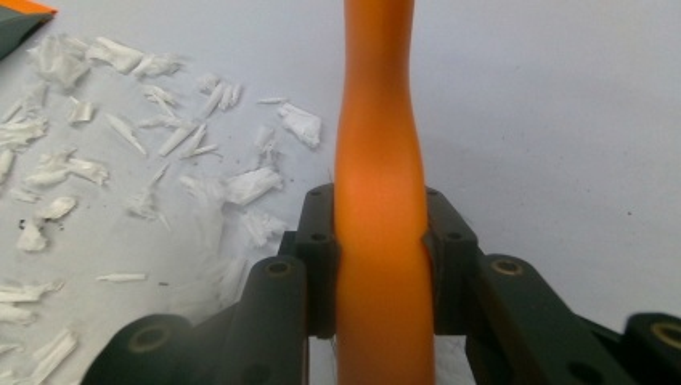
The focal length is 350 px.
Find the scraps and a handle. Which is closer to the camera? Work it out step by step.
Scraps: at (126, 132), depth ≈ 21.8 cm
Handle: at (378, 161), depth ≈ 8.8 cm
Comparison: 8.8 < 21.8
Answer: handle
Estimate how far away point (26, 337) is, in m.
0.17
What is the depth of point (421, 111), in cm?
19.8
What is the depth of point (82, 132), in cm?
22.3
